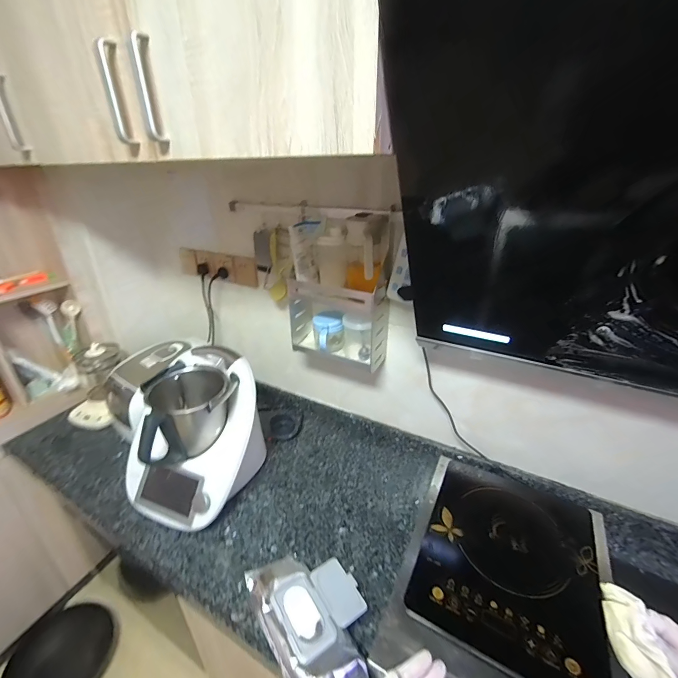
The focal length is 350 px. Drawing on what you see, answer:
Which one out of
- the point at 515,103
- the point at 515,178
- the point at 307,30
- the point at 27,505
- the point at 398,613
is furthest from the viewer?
the point at 27,505

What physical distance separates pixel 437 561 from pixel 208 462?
52.4 centimetres

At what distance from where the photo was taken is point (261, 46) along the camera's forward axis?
0.396 m

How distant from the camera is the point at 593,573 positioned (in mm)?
605

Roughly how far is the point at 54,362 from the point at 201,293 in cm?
64.3

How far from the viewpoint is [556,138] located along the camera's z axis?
0.840m

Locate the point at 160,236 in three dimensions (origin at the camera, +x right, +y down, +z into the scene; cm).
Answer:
(-56.9, -32.7, 106.9)

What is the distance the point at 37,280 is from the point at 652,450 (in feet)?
6.103

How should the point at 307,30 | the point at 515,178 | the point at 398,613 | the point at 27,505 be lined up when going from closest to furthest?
the point at 307,30, the point at 398,613, the point at 515,178, the point at 27,505

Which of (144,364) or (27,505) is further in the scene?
(27,505)

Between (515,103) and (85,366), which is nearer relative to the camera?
(515,103)

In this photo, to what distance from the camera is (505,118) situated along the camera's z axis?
3.102ft

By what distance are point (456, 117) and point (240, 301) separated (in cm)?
89.7

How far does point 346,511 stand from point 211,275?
81.0 cm

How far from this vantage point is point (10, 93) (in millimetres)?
652

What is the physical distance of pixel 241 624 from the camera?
0.644m

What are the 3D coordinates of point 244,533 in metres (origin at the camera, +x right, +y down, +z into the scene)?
(-0.219, 0.444, 0.793)

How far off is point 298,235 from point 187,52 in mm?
391

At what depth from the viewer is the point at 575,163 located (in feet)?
2.720

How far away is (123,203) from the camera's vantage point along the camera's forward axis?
3.300ft

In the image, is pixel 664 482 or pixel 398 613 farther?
pixel 664 482

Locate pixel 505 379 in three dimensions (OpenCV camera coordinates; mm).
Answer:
(380, 92, 806)

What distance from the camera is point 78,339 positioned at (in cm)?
120.4
